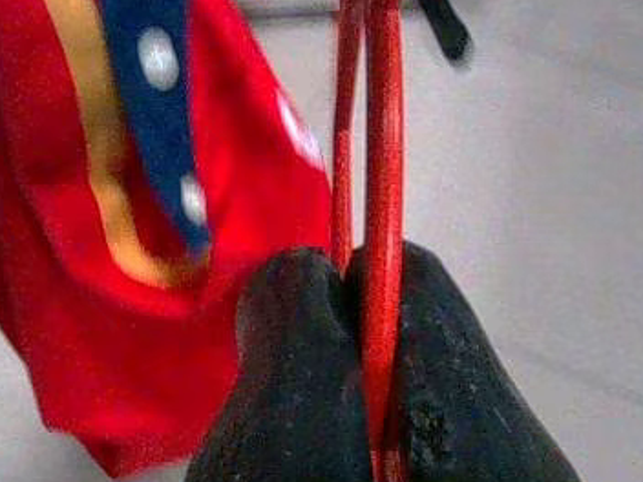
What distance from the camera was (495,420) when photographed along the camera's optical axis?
0.207 feet

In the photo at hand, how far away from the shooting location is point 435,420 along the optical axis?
0.204 feet

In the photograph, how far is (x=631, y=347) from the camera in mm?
896

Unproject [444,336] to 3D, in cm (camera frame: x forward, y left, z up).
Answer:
(7.0, -1.1, -0.9)

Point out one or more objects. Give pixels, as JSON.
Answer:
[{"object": "red hanger", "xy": [380, 79]}]

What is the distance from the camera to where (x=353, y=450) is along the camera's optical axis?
0.061 meters

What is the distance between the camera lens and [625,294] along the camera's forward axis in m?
0.929

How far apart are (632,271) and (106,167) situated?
855 millimetres

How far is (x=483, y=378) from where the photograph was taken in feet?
0.219

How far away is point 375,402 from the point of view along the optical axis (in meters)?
0.067

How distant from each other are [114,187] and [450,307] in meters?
0.178

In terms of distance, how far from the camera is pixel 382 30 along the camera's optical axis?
0.082 meters

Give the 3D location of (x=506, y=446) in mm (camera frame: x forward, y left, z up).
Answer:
(61, -15, -17)
